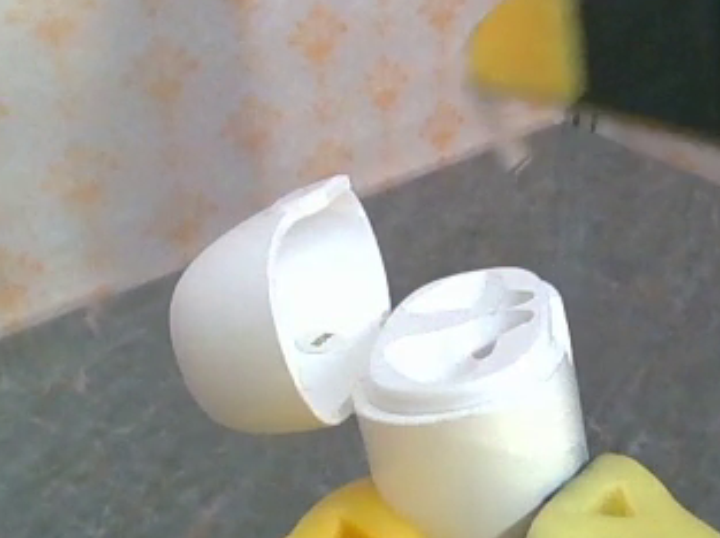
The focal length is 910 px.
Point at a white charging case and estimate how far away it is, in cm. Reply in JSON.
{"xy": [475, 419], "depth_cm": 7.8}
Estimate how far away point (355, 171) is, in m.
0.84
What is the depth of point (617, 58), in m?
0.20
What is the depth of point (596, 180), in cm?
89.4
